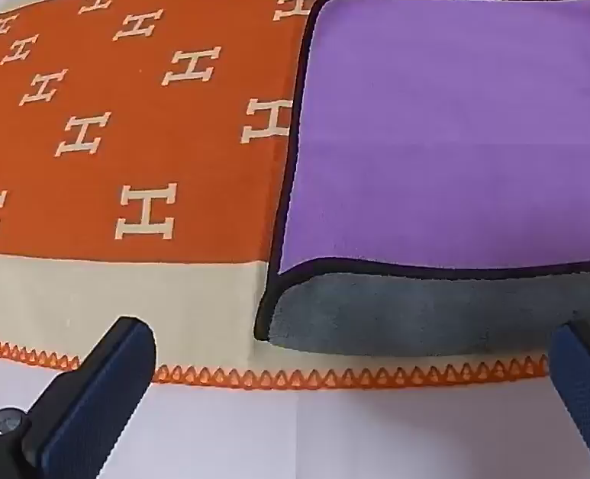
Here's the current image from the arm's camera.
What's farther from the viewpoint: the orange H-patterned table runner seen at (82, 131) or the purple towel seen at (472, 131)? I'd go with the orange H-patterned table runner.
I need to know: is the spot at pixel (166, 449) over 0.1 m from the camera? yep
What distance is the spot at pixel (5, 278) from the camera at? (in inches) Close to 12.7 in.
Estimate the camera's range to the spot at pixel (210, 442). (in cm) It's 25.2 cm away.
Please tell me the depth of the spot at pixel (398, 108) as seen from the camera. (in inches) It's about 13.1 in away.
